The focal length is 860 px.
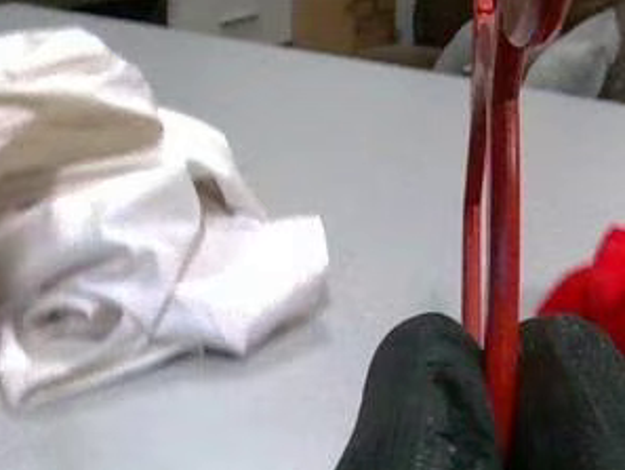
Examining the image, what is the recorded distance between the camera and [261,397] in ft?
1.092

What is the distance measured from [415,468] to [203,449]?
0.833 ft

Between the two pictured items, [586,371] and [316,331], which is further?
[316,331]

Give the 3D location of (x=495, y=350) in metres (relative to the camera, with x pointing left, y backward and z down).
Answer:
(-0.018, -0.081, 0.011)

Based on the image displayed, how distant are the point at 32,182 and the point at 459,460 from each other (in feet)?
1.111

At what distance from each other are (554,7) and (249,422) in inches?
10.50

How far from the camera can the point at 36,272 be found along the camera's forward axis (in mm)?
348

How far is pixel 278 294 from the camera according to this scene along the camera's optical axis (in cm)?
38.0

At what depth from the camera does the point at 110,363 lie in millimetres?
336

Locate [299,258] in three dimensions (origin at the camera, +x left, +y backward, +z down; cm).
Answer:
(0.5, -39.7, 1.1)

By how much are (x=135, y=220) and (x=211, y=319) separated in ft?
0.177

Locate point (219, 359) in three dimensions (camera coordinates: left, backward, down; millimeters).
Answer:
(37, -357, 51)

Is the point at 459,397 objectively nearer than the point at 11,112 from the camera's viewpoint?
Yes

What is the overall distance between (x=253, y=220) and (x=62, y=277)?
0.098 m

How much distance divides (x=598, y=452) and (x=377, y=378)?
0.022m

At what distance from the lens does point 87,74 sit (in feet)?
1.294

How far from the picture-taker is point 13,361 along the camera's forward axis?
0.331 metres

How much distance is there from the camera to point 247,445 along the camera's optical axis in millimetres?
307

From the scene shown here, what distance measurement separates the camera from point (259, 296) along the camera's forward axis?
374 millimetres

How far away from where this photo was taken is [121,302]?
1.145ft

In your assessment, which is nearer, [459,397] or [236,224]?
[459,397]
